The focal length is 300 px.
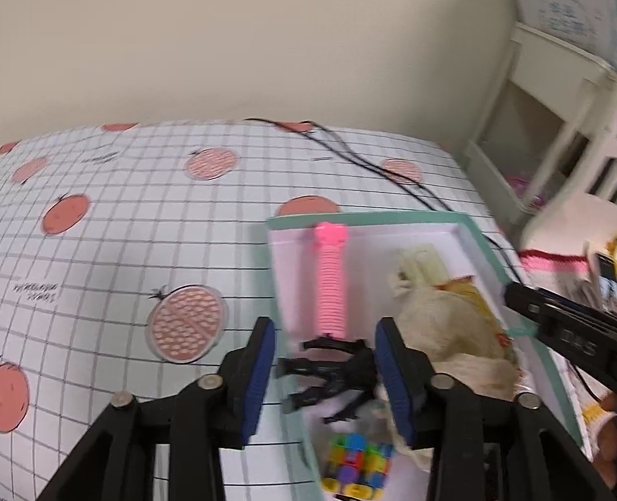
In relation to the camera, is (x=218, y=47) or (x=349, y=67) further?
(x=349, y=67)

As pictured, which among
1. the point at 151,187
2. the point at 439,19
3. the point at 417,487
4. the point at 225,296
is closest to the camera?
the point at 417,487

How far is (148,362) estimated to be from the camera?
191mm

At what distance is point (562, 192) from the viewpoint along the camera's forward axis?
262 mm

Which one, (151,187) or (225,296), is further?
(151,187)

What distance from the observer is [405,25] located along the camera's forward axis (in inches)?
14.44

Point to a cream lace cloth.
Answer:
(448, 332)

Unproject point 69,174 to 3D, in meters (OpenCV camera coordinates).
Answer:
(-0.333, -0.104, 0.311)

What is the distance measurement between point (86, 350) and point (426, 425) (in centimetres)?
24.3

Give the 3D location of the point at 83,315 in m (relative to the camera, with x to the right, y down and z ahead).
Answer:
(-0.193, 0.055, 0.201)

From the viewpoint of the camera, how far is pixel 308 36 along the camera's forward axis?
381 mm

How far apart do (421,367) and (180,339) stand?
0.610ft

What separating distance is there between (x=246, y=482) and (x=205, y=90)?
516 millimetres

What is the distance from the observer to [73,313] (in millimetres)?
200

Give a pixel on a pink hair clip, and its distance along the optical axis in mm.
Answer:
(332, 289), 228 mm

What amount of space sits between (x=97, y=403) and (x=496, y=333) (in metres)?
0.298

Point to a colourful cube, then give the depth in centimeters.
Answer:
(359,460), 13.9 centimeters

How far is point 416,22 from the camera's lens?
36.1cm

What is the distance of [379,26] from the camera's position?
14.59 inches

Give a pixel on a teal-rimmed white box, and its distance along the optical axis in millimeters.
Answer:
[364,219], 289 millimeters

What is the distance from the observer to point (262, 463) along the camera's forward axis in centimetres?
16.0
